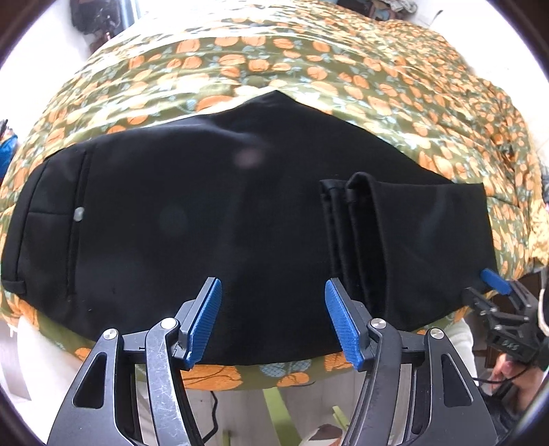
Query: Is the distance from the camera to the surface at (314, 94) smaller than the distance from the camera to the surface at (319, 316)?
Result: no
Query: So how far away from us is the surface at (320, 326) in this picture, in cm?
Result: ~14.4 cm
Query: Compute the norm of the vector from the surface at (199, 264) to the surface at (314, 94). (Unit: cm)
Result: ~27.6 cm
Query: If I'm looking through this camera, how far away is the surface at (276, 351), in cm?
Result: ~13.3 cm
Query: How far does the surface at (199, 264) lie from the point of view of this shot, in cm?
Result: ~14.2 cm
